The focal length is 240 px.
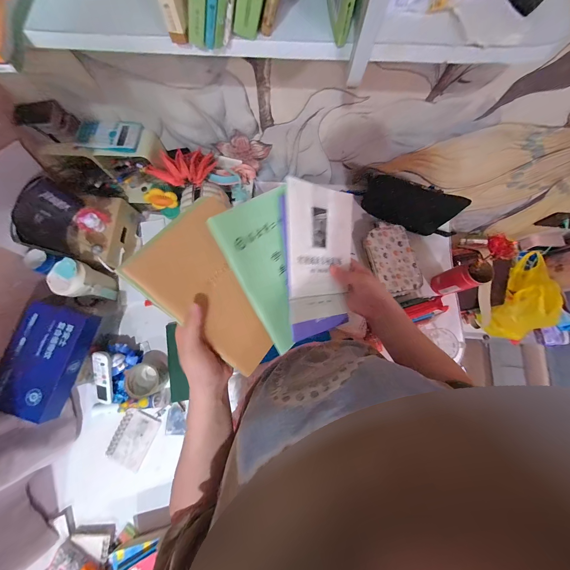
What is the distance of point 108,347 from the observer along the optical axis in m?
0.64

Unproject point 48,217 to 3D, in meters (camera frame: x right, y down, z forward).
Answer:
(-0.579, -0.166, 0.594)

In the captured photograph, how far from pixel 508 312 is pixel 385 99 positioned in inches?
35.98

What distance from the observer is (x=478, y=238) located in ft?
3.43

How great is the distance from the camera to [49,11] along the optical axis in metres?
0.32

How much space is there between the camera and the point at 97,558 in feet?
1.84

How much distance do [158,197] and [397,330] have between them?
0.64 meters

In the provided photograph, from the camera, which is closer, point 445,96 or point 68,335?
point 445,96

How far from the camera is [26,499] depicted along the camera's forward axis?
59.9cm

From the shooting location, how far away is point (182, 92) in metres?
0.52

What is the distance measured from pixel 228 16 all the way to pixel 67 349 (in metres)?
0.68

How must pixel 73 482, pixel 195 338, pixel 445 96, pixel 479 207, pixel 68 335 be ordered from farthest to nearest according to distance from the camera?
pixel 479 207, pixel 73 482, pixel 68 335, pixel 445 96, pixel 195 338

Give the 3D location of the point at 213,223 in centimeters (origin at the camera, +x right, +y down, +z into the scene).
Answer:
(-8.5, -7.3, 28.9)

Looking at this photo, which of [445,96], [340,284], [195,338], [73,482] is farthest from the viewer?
[73,482]

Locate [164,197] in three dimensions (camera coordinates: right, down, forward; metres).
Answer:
(-0.312, -0.229, 0.631)

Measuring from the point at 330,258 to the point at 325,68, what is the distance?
0.35 meters

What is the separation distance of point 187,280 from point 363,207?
0.67 m

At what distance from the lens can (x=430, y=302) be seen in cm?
63.9

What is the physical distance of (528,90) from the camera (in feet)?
1.55

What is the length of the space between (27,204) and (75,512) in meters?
0.75

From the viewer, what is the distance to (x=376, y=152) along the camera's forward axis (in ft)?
2.14

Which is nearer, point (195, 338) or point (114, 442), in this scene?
point (195, 338)

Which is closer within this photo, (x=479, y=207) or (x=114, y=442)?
(x=114, y=442)
